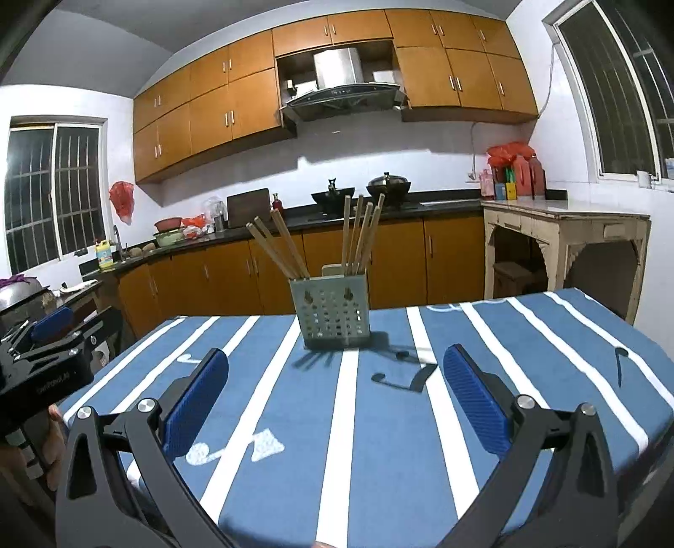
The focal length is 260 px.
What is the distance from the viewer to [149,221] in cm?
212.3

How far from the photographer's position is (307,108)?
1.605 metres

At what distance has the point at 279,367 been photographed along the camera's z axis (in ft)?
1.404

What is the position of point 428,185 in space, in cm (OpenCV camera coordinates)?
(74.2, -71.3, 192.5)

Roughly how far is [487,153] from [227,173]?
2.308 m

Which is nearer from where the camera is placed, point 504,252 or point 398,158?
point 504,252

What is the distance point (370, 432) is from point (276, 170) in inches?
84.77

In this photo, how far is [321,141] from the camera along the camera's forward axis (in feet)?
6.370

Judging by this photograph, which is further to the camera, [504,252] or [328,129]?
[328,129]

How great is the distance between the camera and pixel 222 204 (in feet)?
7.157

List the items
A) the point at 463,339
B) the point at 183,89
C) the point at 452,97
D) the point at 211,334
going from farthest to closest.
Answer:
the point at 183,89, the point at 452,97, the point at 211,334, the point at 463,339

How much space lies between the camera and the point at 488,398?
0.070m

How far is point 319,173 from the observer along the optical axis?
202.1 cm

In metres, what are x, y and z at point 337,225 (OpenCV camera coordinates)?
(0.006, -0.294, 1.564)

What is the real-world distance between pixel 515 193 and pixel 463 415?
1979 millimetres

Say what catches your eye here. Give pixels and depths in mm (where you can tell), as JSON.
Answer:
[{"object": "white side table", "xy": [565, 224]}, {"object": "holder", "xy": [335, 314], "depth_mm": 450}]

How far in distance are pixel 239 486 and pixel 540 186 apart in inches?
89.74

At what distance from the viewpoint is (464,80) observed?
4.310 feet
